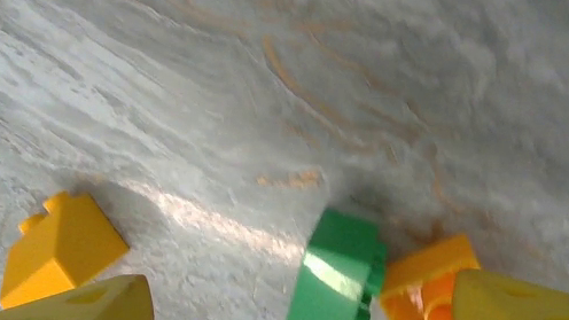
To push the orange lego located at column 423, row 291 off the farther of the photo's left and right edges, which side of it do I poke, right or left?
[1] left
[2] right

2

If motion from the green lego located at column 332, row 314's position to the orange lego located at column 423, row 291's position continued one more equal step, would it end up to the left or right of the orange lego located at column 423, row 291?
[1] right
[2] left

1

